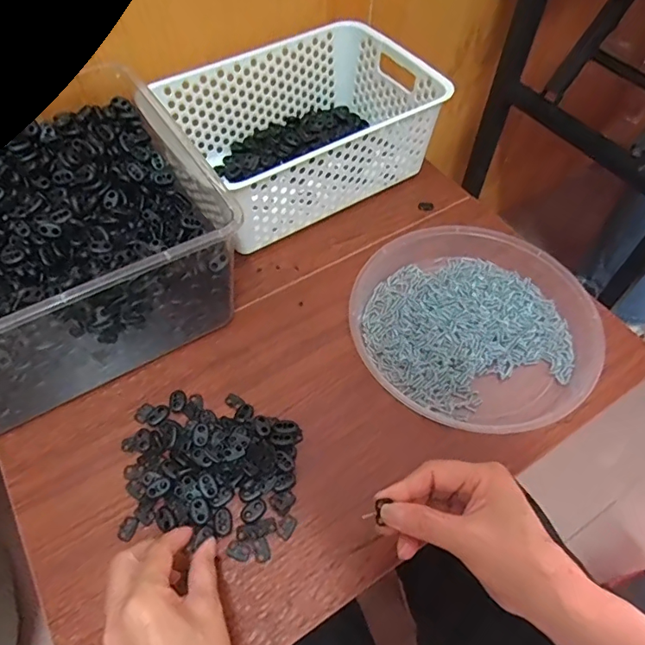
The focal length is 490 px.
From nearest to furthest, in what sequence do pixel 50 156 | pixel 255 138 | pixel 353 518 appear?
pixel 353 518 → pixel 50 156 → pixel 255 138

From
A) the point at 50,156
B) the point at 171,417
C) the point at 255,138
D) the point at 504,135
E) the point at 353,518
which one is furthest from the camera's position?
the point at 504,135

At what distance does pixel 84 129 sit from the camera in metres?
0.509

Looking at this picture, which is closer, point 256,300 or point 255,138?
point 256,300

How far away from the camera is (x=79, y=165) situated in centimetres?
49.1

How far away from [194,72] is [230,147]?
10.3 centimetres

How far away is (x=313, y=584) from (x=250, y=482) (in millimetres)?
92

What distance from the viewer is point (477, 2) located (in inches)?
31.76

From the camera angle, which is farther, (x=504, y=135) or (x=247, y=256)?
(x=504, y=135)

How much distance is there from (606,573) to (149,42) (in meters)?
1.146

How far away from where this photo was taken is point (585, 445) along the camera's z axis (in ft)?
3.454

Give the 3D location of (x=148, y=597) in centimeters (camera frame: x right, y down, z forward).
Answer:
(-10.4, 16.4, 29.2)

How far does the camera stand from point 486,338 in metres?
0.488

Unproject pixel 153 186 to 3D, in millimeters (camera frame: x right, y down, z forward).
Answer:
(-174, -139, 510)

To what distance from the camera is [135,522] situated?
15.69 inches

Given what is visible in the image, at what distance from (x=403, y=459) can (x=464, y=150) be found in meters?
0.784

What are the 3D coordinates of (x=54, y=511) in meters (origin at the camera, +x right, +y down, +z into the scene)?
(-0.222, 0.157, 0.406)

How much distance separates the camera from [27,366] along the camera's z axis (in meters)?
0.393

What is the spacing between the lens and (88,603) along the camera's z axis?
14.57 inches

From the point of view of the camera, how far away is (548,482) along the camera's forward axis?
1.051 m

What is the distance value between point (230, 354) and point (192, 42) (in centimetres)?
39.9

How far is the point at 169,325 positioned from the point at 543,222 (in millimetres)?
1191

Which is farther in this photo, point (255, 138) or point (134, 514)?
point (255, 138)
